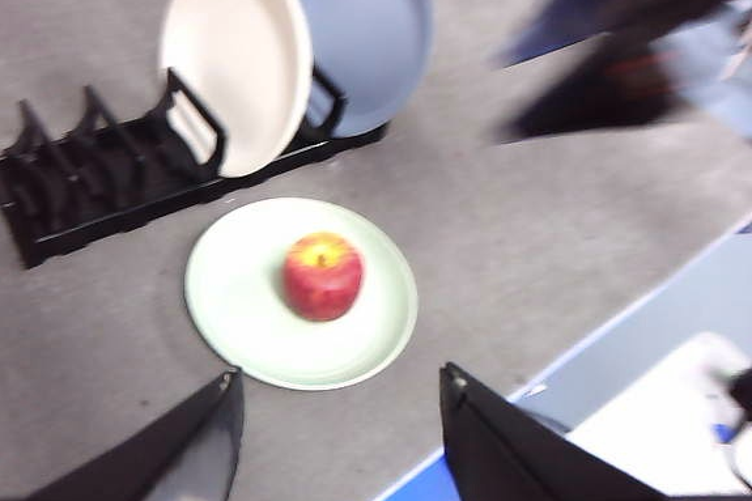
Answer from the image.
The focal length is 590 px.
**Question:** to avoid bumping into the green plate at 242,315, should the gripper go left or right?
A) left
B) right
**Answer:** B)

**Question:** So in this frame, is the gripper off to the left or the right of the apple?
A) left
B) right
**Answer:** B)

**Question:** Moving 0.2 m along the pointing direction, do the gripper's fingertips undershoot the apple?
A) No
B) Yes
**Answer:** B)

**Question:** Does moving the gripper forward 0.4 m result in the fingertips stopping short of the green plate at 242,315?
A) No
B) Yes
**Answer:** A)

